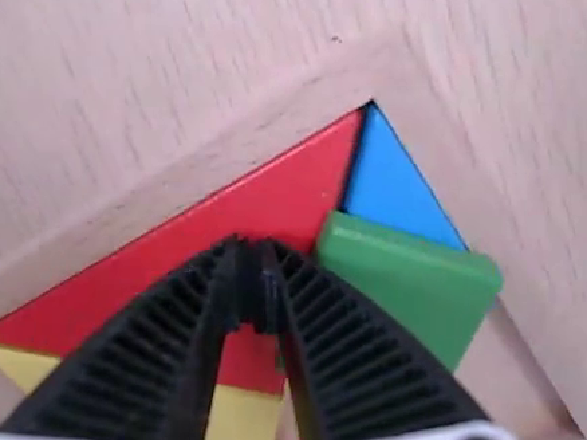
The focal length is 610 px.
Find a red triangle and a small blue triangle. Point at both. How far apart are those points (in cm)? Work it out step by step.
Red triangle: at (283, 201), depth ≈ 12.8 cm
Small blue triangle: at (390, 195), depth ≈ 12.6 cm
Difference across the image ≈ 2.2 cm
Depth difference = 12.8 - 12.6 = 0.2 cm
Total distance = √(difference across the image² + depth difference²) = √(2.2² + 0.2²) = 2.2 cm
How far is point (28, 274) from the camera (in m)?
0.135
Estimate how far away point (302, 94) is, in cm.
12.1
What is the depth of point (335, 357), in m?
0.096
